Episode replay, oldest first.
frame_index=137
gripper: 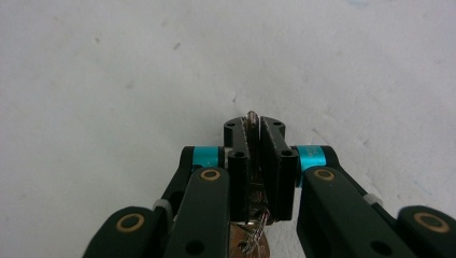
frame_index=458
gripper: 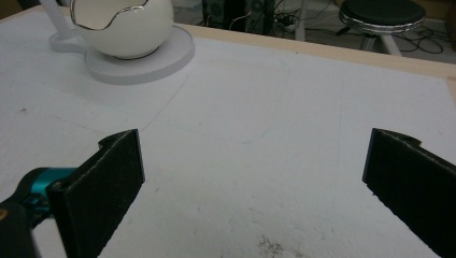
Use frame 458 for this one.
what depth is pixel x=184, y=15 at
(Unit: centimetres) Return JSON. {"estimate_cm": 216.5}
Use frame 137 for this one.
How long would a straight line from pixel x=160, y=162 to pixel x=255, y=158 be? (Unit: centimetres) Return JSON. {"estimate_cm": 5.1}
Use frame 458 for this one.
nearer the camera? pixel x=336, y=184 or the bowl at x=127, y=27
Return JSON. {"estimate": "pixel x=336, y=184"}
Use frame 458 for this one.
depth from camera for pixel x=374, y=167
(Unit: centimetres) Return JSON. {"estimate_cm": 8.7}
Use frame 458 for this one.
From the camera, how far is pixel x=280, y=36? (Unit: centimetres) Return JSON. {"estimate_cm": 178.6}
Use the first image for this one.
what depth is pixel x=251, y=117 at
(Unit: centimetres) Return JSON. {"estimate_cm": 11.8}
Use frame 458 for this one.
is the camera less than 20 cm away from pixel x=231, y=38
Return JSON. {"estimate": false}
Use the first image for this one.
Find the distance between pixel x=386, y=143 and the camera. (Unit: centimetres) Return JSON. {"estimate_cm": 11.7}
